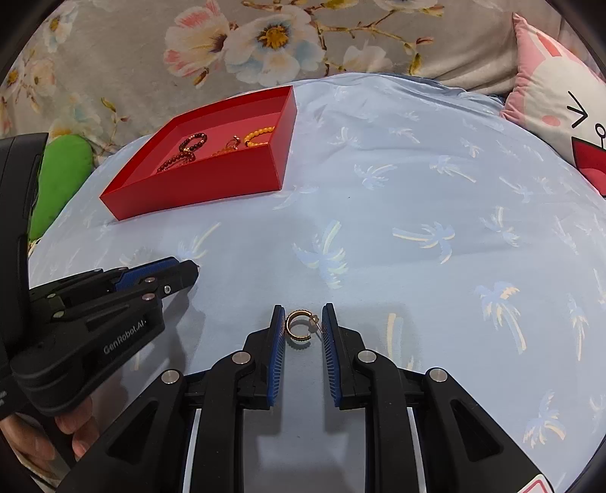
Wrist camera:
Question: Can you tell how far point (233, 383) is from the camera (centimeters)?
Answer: 6.4 centimeters.

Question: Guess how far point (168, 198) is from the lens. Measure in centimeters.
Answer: Looks like 21.6 centimeters.

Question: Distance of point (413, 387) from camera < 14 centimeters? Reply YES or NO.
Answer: YES.

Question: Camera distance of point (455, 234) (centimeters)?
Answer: I'd estimate 15.3 centimeters.

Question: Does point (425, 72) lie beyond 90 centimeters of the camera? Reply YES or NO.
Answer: NO.

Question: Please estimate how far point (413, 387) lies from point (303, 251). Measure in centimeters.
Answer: It comes to 11.5 centimeters.

